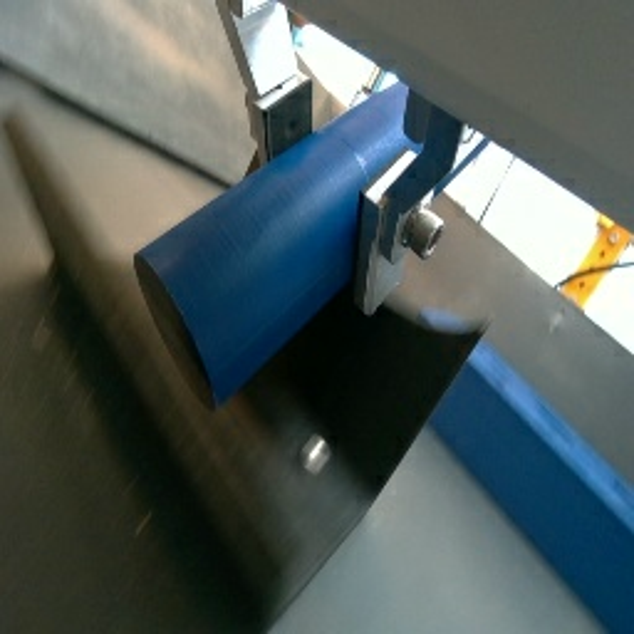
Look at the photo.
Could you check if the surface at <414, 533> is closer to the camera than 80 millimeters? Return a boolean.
false
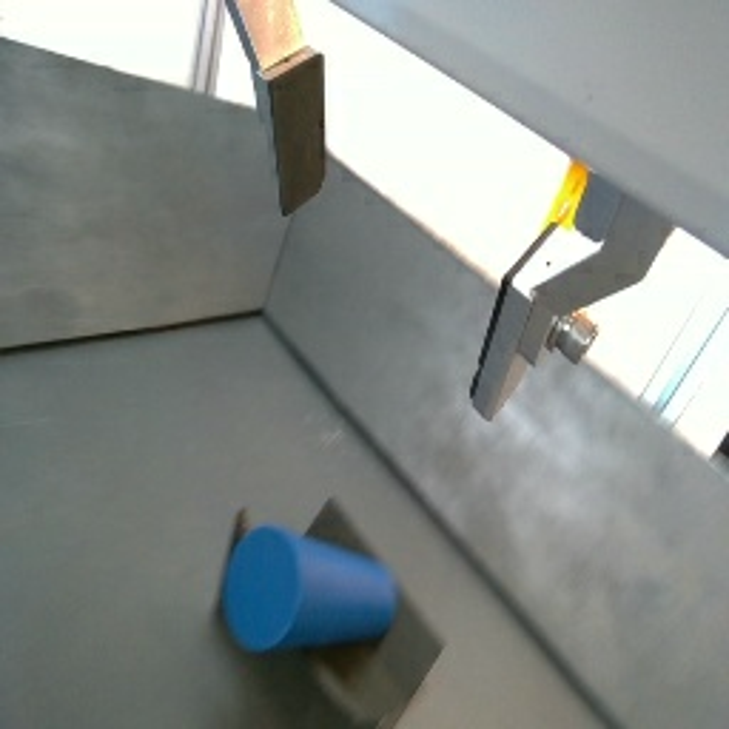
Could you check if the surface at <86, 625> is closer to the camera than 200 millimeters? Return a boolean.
false
